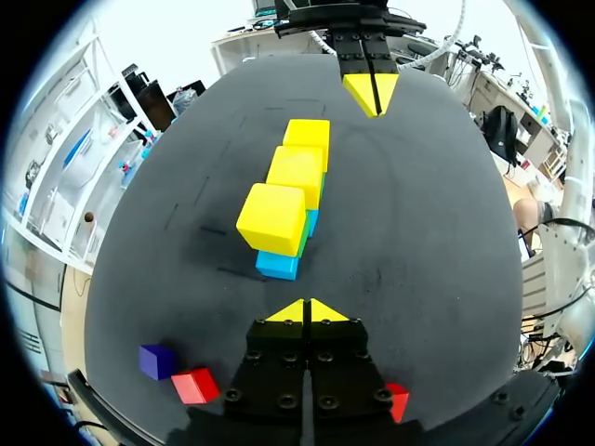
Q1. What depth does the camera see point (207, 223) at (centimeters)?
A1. 20.3 cm.

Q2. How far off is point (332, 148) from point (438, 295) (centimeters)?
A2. 21.4 cm.

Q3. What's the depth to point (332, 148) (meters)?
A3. 0.238 m.

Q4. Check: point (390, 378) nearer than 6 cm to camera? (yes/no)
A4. No.

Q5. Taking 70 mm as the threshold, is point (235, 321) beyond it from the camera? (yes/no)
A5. Yes.

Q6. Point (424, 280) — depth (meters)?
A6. 0.160 m.

